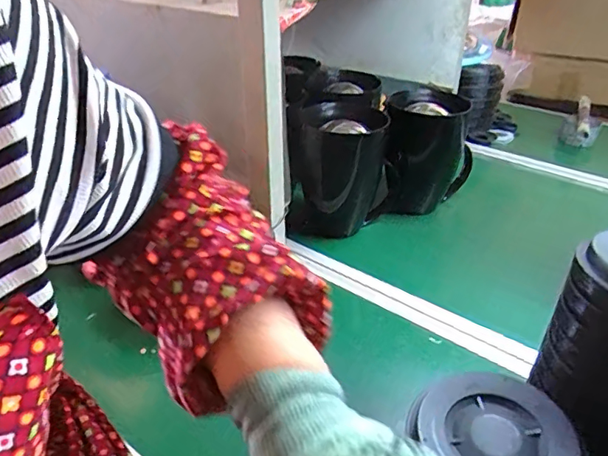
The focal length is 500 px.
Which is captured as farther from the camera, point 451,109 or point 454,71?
point 454,71

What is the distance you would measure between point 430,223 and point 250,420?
0.691 m

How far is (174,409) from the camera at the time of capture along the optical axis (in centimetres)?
57.7

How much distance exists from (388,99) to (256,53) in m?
0.287

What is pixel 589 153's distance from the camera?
1.092 meters

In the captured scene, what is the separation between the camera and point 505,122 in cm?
116.5

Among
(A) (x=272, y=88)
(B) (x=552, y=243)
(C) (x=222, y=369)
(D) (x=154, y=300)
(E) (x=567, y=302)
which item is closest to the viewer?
(C) (x=222, y=369)

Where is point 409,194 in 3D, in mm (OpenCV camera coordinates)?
(190, -60, 902)

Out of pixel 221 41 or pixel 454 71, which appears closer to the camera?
pixel 221 41

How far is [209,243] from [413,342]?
388mm

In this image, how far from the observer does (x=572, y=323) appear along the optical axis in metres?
0.407

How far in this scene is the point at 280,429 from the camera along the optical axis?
9.40 inches

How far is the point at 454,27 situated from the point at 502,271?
1.674 ft

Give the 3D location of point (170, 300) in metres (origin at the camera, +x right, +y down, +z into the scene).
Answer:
(-0.078, 0.043, 0.294)

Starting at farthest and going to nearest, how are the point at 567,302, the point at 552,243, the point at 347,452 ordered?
1. the point at 552,243
2. the point at 567,302
3. the point at 347,452

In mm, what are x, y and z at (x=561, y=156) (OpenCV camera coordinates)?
(588, -163, 1145)

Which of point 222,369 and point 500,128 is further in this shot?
point 500,128

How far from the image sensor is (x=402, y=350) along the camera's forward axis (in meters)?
0.623

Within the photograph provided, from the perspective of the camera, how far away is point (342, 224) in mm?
821

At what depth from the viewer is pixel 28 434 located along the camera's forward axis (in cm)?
21.5

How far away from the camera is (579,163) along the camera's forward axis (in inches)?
43.65

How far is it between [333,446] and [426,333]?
1.391 feet

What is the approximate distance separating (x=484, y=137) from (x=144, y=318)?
0.987 meters
